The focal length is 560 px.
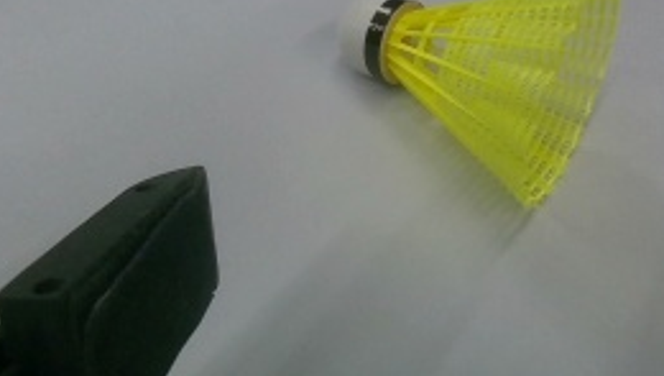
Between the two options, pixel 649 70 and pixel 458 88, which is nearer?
pixel 458 88

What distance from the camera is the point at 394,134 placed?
0.565 feet

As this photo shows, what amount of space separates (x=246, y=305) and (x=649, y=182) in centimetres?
13.0

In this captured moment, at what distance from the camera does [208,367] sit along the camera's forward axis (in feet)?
0.43

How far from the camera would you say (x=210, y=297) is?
9.6 cm

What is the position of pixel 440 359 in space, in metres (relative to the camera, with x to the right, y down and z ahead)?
(0.027, 0.041, 0.134)

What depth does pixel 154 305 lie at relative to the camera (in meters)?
0.08

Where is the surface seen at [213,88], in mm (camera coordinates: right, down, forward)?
(-36, -31, 177)

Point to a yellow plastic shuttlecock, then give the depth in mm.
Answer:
[496, 78], 130 mm

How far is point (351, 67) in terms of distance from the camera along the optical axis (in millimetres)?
187

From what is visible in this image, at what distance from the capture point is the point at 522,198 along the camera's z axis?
0.485 ft

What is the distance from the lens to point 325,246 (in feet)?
0.49

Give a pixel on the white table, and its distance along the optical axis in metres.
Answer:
(90, 29), 0.187 metres

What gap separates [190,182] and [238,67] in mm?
100

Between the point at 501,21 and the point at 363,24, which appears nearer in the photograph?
the point at 501,21

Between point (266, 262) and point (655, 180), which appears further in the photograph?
point (655, 180)

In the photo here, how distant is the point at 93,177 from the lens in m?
0.16

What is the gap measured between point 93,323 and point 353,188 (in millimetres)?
101

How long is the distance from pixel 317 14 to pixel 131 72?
6.7cm
